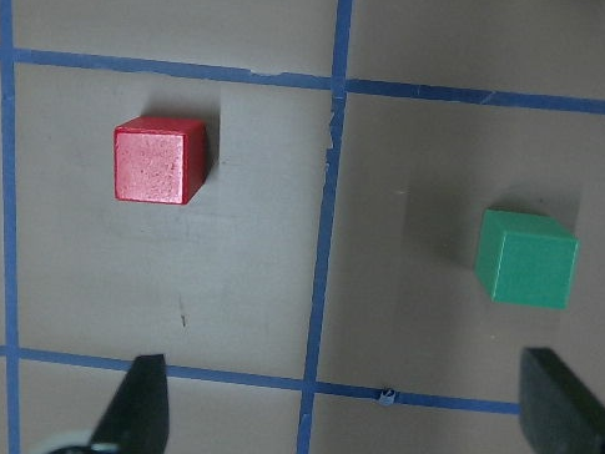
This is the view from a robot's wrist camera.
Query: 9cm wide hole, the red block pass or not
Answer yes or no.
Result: Yes.
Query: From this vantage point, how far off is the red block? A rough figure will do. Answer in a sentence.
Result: Looking through the camera, the red block is about 37cm away.
